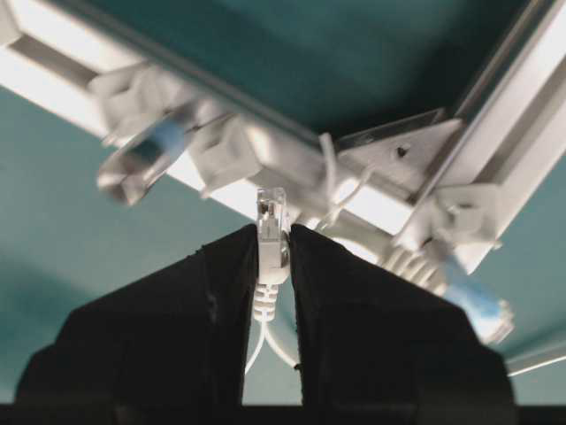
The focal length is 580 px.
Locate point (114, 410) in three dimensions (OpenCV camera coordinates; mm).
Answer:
(-19, 22, 67)

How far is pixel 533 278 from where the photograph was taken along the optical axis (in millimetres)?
227

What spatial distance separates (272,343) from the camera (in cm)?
24.0

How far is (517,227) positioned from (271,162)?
10.2 cm

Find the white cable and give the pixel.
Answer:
[271,216]

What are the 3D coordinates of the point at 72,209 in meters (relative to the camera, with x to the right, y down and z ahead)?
(-0.084, -0.005, 0.232)

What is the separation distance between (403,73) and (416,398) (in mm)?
157

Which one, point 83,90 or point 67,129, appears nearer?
point 83,90

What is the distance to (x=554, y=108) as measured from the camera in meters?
0.18

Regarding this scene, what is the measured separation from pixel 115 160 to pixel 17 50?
7.0cm

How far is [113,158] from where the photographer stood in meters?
0.14

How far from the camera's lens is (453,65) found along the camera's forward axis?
0.20 m

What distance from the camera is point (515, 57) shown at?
0.18 m

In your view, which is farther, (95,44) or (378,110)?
(378,110)

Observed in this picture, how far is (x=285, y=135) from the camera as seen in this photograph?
184mm

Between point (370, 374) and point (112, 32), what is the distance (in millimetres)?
146

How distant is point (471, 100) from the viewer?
192 millimetres

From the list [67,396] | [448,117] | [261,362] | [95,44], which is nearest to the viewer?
[67,396]
